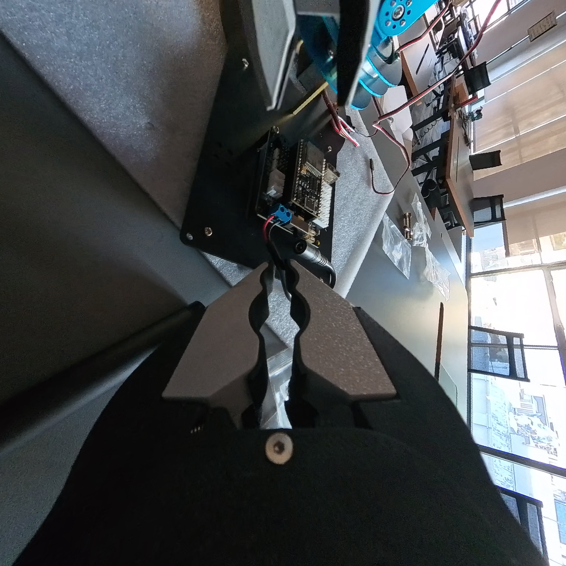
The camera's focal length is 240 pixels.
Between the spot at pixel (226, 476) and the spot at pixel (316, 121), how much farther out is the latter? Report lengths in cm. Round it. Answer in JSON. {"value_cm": 19}
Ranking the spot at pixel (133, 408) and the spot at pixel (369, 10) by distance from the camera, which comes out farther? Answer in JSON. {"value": "spot at pixel (369, 10)"}
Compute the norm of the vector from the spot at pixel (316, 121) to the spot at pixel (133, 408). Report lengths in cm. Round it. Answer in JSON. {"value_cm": 27}
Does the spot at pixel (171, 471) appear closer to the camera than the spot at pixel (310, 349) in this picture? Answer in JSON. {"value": true}
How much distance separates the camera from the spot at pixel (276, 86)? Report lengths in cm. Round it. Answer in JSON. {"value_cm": 10}
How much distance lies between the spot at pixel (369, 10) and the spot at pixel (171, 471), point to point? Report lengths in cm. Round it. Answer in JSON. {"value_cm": 19}
